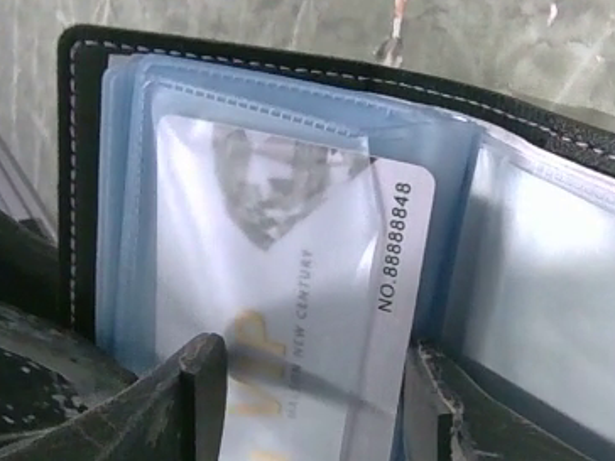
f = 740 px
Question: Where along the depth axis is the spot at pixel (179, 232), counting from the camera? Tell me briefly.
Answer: Around 13.9 cm.

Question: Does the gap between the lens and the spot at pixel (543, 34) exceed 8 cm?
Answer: yes

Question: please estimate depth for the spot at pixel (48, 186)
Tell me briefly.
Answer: It's 44.5 cm away.

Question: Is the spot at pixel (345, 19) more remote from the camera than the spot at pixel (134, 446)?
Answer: yes

